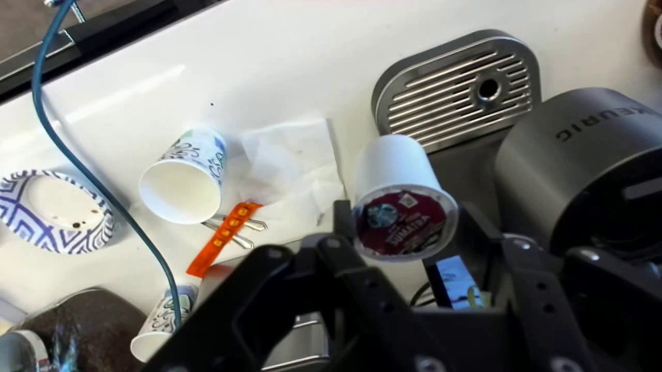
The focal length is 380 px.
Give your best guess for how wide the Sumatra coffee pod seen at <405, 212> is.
42 millimetres.
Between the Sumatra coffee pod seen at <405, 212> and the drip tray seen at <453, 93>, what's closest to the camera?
The Sumatra coffee pod.
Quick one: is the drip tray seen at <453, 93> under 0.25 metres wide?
Yes.
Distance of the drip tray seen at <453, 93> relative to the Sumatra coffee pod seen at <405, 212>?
334 millimetres.
